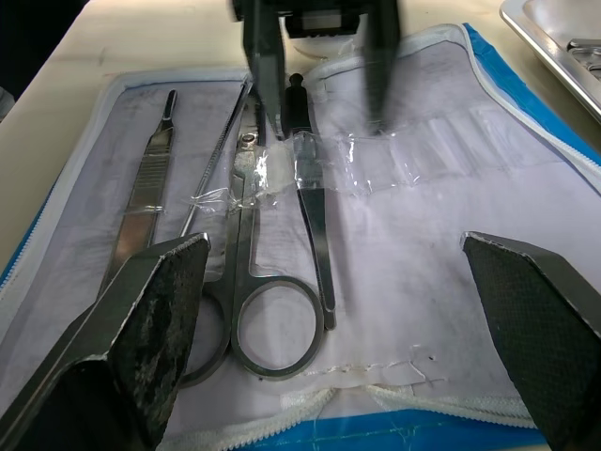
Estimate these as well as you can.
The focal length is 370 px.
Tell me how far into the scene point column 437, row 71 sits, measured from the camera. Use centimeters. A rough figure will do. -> Approx. 14cm.
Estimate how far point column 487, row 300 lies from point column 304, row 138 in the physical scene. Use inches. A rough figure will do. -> Approx. 3in.
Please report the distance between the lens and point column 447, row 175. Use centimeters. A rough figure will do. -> Approx. 11cm.
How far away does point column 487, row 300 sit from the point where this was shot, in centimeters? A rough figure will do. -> Approx. 9cm.
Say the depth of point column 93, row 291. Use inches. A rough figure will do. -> Approx. 4in.
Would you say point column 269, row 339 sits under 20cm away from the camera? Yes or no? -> Yes.
